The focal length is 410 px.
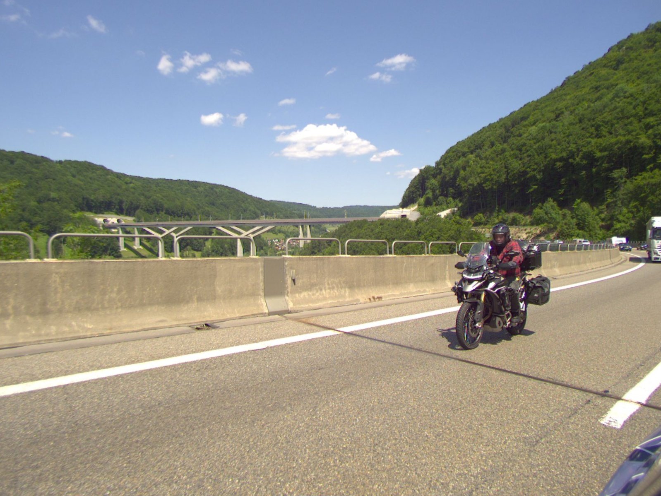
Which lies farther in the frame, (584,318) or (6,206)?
(6,206)

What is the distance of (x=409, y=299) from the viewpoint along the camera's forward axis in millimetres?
10765

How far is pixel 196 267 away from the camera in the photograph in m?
7.58

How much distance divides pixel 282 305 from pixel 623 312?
293 inches

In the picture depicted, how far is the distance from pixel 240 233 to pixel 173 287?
170cm

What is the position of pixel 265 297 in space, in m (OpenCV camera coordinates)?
(-1.35, 0.99, 8.54)

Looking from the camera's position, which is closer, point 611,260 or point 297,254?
point 297,254

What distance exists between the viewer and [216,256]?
784cm

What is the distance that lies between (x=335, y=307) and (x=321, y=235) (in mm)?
1684

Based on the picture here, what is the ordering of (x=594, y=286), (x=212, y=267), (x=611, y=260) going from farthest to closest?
(x=611, y=260) → (x=594, y=286) → (x=212, y=267)

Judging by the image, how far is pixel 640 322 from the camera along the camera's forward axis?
317 inches

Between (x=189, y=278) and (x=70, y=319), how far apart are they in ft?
6.42

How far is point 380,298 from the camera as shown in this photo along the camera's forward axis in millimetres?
10692

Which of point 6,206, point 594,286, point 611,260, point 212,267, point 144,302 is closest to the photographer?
point 144,302

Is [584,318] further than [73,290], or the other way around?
[584,318]

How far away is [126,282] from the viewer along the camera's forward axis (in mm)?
6764

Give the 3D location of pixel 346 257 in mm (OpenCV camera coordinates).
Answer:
(387, 221, 10178)

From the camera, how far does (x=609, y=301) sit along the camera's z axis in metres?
10.8

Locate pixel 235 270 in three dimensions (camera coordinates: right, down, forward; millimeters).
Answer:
(-1886, 426, 8113)

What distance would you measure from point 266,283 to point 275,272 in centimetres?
32

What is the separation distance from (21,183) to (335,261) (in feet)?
51.7

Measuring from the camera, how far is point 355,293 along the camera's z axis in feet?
33.6

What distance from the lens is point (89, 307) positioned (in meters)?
6.40
